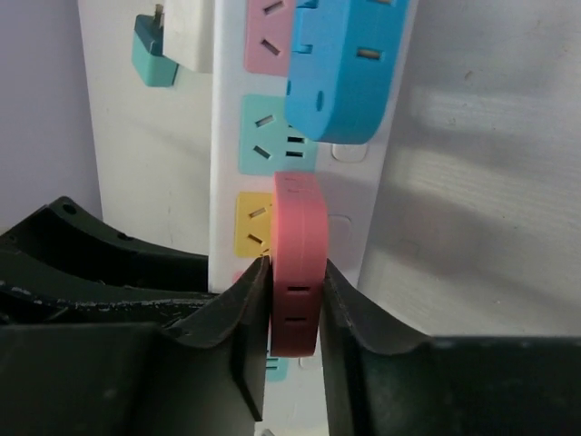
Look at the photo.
Operator: Find the distance between point [262, 244] and the camera. Measure in centimetres.
Robot: 16.4 centimetres
Operator: Find the distance between point [132, 131] and the camera. Measure in centimetres.
Robot: 42.2 centimetres
Operator: Find the distance between point [146, 133] and the camera. Measure in centimetres.
Robot: 39.1 centimetres
Operator: Find the distance between point [428, 183] and the camera. Measure in centimetres.
Robot: 16.6 centimetres
Operator: Find the distance between point [481, 228] and the camera. Measure in centimetres.
Robot: 15.3 centimetres
Operator: Find the distance between point [401, 178] and the camera. Measure in centimetres.
Robot: 17.6 centimetres
Operator: What's the depth to point [310, 341] (centimetres)?
Robot: 13.0 centimetres
